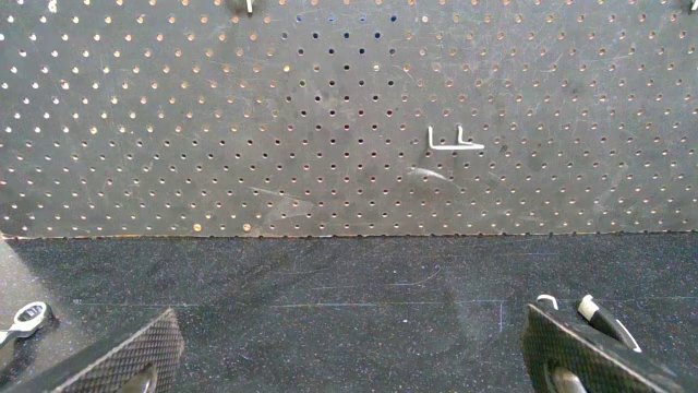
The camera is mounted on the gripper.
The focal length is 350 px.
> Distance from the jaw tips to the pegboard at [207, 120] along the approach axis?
0.241 m
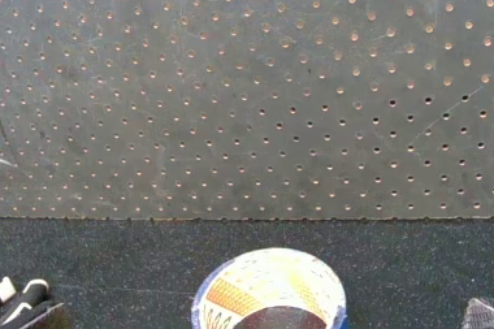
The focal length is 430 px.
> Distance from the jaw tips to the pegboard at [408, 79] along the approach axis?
0.236 m
